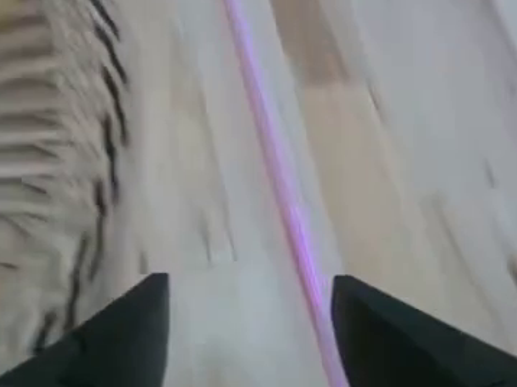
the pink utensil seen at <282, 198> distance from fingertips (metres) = 0.09
